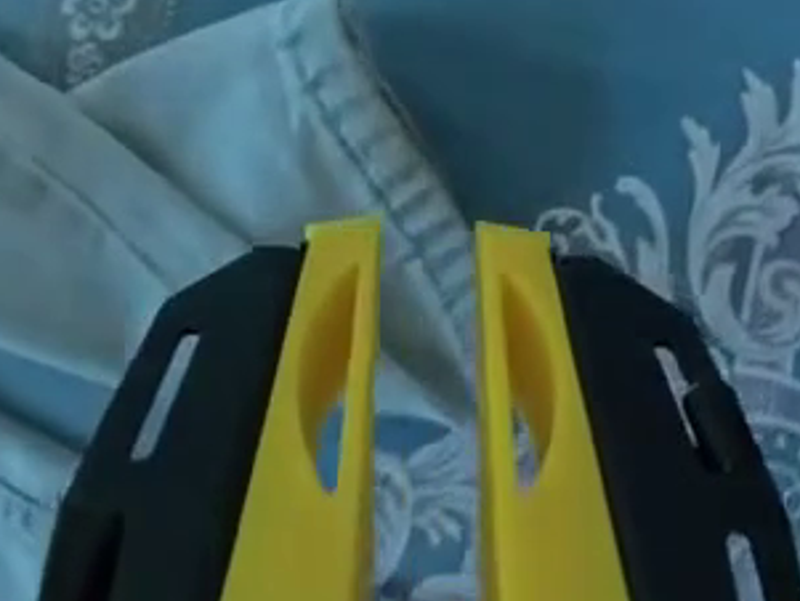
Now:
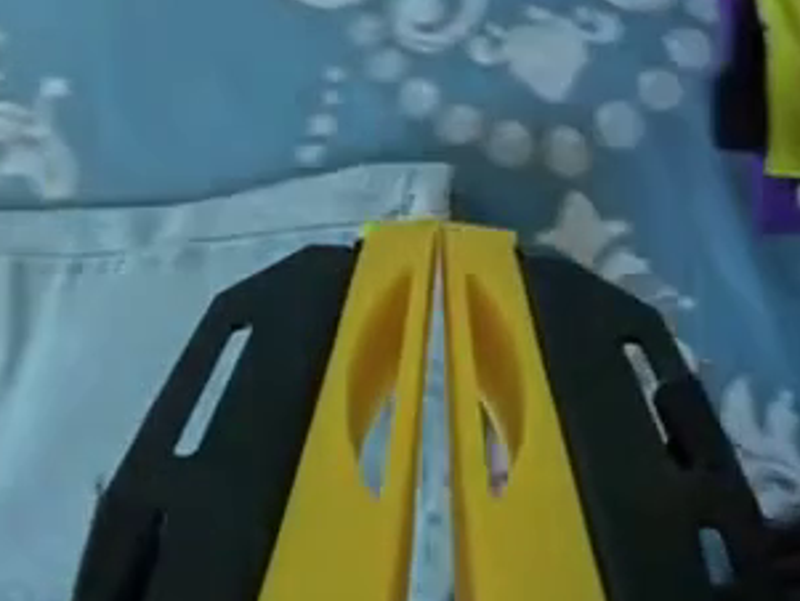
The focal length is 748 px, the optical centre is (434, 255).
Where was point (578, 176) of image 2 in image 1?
out of view
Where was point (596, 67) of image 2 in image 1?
out of view
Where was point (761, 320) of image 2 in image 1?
out of view
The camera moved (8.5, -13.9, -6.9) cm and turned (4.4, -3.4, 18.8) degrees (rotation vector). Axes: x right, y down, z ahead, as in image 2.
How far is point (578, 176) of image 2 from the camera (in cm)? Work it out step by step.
Match in image 1: out of view, so can't triangulate
Estimated depth ~ 28.5 cm
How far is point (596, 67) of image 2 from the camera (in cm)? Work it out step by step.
Match in image 1: out of view, so can't triangulate
Estimated depth ~ 28.7 cm
